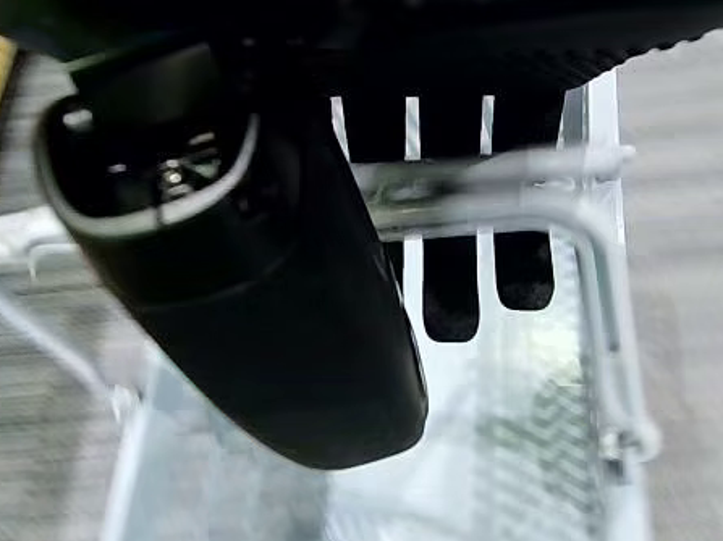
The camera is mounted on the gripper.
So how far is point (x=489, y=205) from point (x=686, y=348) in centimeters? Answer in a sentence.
I'd say 62.3 cm.
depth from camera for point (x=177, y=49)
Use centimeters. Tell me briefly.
Looks like 5.4 cm.
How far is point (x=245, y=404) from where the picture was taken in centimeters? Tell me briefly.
Maybe 7.7 cm.
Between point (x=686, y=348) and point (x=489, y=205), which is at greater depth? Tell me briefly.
Point (x=686, y=348), by depth.
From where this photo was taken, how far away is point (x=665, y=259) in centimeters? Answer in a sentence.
The camera is 63.5 cm from point (x=665, y=259).
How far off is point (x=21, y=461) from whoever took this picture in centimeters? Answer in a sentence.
Point (x=21, y=461) sits about 68.2 cm away.
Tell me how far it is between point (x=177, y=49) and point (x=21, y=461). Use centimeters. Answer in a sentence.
It comes to 79.5 cm.
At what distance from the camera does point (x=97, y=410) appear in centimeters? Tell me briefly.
Around 69.5 cm.
